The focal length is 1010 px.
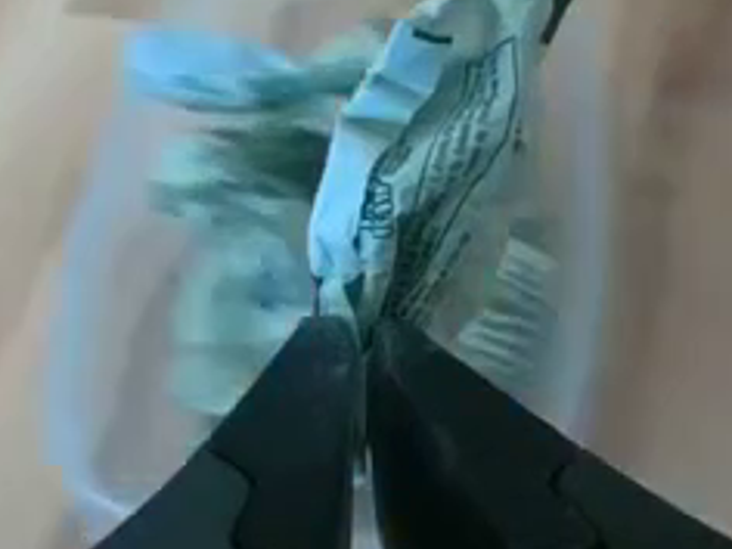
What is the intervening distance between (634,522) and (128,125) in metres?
0.224

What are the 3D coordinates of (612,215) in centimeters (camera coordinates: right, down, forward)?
(5.4, -1.3, 22.7)

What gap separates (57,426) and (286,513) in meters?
0.174

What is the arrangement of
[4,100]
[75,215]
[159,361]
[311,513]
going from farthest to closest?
[4,100] > [75,215] > [159,361] > [311,513]

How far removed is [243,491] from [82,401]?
170 millimetres

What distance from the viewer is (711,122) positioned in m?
0.235

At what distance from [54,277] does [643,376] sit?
5.51 inches

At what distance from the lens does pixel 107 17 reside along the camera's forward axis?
29.2 centimetres

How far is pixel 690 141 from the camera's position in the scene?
0.234 m

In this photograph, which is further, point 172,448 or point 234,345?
point 172,448

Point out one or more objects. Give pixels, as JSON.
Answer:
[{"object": "clear container", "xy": [82, 342]}]

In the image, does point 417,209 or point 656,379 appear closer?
point 417,209

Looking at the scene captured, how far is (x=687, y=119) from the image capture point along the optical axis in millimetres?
237

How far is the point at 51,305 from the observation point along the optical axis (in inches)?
9.58

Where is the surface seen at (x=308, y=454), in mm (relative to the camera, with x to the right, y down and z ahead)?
(-4, 13, 75)

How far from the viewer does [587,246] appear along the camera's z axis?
225mm

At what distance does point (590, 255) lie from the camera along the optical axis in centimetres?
22.3

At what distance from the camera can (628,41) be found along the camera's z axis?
0.826 ft
